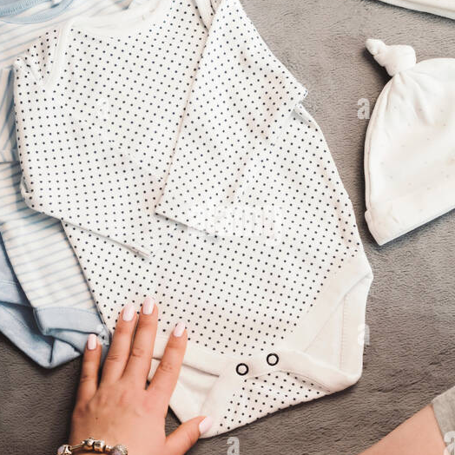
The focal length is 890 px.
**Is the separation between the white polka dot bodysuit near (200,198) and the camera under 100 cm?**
yes

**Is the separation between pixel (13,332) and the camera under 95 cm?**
yes

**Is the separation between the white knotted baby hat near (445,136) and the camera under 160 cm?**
yes

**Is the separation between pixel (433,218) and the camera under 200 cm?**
yes

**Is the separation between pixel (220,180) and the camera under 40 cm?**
no

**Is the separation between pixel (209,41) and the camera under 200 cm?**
yes

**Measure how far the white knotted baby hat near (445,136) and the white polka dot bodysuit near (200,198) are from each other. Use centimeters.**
22.5

